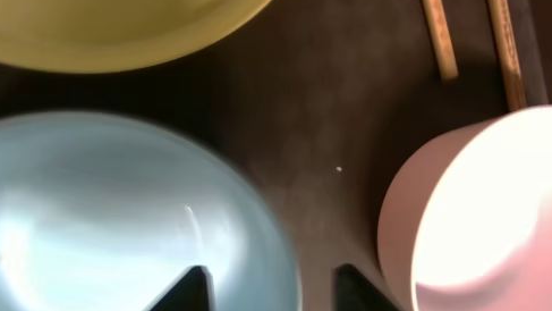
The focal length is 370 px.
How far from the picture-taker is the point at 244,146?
15.9cm

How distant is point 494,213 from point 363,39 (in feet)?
0.374

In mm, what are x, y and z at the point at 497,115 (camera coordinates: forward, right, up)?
(192, 115, 21)

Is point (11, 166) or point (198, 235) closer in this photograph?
point (11, 166)

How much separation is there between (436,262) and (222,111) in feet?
0.431

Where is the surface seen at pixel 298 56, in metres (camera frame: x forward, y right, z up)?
(0.161, 0.010, 0.043)

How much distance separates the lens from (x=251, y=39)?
0.155 m

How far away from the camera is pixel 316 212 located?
0.561 ft

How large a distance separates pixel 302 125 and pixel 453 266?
0.111 m

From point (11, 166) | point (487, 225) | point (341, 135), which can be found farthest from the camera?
point (487, 225)

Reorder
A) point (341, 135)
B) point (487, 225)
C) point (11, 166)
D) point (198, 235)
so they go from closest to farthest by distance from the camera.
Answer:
point (11, 166) → point (198, 235) → point (341, 135) → point (487, 225)

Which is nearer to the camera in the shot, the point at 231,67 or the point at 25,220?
the point at 25,220

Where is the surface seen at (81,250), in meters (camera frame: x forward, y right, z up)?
(0.131, -0.071, -0.034)

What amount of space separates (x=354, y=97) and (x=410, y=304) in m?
0.090

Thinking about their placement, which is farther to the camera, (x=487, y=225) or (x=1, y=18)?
(x=487, y=225)

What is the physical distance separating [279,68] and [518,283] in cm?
16.7

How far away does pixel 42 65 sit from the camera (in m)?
0.121

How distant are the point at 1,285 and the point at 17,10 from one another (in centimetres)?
9.6

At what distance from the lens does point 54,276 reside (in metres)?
0.131

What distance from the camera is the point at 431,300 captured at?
0.183 m

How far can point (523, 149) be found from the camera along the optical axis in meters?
0.170

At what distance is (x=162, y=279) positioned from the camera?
0.466 feet

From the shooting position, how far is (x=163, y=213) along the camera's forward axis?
0.135 m
